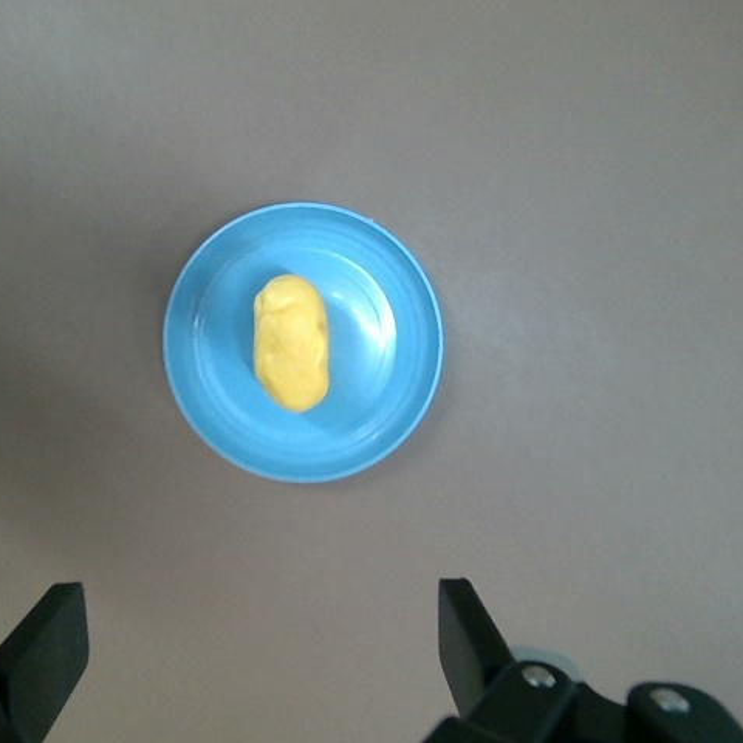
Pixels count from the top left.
Query: Determine the length of the potato @ x=290, y=344. I need it in inches. Reply in plain English.
Result: Around 3.5 inches long.
Query: Verify: width of the plate @ x=392, y=333 > 4 inches? Reply YES or NO.
Result: YES
Query: Please give distance of the potato @ x=290, y=344 from the plate @ x=392, y=333. I need it in inches. Reply in plain English.
Result: They're about 3.3 inches apart.
Query: The potato @ x=290, y=344: how wide? I need it in inches. Reply in plain English.
Result: That'd be about 1.9 inches.
